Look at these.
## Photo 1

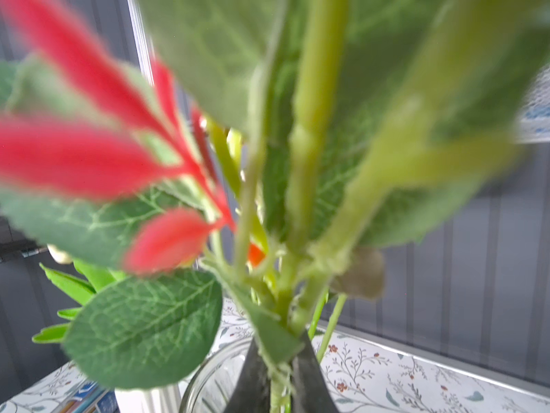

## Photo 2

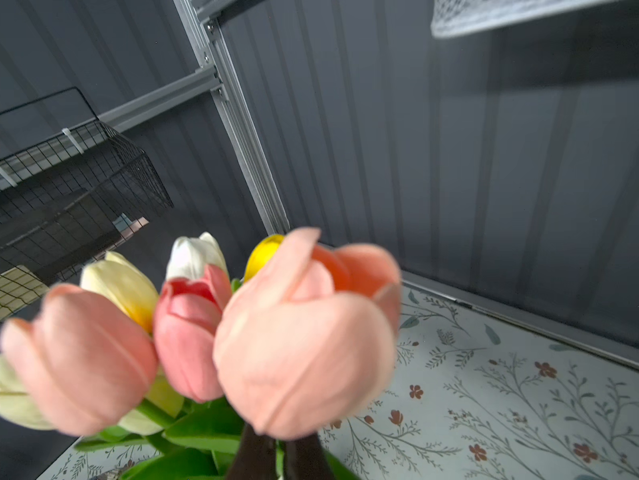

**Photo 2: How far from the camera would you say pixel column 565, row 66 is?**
24.6 centimetres

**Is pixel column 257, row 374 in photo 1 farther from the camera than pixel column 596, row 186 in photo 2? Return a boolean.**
false

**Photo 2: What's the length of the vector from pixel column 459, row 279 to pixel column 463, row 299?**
2.8 centimetres

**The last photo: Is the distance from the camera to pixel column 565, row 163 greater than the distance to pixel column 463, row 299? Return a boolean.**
false

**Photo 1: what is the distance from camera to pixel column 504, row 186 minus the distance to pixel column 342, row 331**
-18.2 centimetres

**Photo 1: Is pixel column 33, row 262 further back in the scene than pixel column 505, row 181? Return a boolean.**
true

